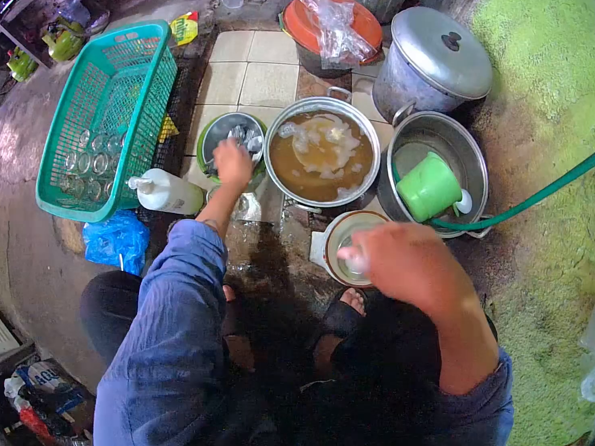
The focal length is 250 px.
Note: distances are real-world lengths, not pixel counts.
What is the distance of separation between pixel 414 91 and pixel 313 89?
1.232ft

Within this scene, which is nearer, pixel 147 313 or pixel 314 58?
pixel 147 313

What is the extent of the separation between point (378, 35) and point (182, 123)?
2.373 ft

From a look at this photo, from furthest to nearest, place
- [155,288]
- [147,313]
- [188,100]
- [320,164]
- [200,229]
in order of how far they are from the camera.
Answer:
[188,100] > [320,164] > [200,229] > [155,288] > [147,313]

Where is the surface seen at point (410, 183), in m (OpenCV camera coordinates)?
(0.258, -0.086, 0.517)

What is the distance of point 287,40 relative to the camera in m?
0.79

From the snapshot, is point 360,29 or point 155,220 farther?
point 155,220

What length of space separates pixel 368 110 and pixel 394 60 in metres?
0.26

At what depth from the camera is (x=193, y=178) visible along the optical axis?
0.78 metres

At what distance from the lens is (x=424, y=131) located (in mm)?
675

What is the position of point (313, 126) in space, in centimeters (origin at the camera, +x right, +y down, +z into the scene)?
(4.6, -25.9, 63.5)

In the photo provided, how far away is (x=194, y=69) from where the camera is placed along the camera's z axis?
71.9 cm

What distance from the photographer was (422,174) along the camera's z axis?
0.50 meters

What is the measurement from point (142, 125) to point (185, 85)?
0.27m

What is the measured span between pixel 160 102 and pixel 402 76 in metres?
0.71

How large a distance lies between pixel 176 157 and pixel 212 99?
0.846 ft

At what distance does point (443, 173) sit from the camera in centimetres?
46.2

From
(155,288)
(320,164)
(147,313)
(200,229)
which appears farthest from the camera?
(320,164)

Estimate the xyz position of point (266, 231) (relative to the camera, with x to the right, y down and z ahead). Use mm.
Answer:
(-99, 26, 785)

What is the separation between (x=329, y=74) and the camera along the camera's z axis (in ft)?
2.29

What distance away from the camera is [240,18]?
2.429 ft

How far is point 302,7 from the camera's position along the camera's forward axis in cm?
53.7

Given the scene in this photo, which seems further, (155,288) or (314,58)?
(314,58)
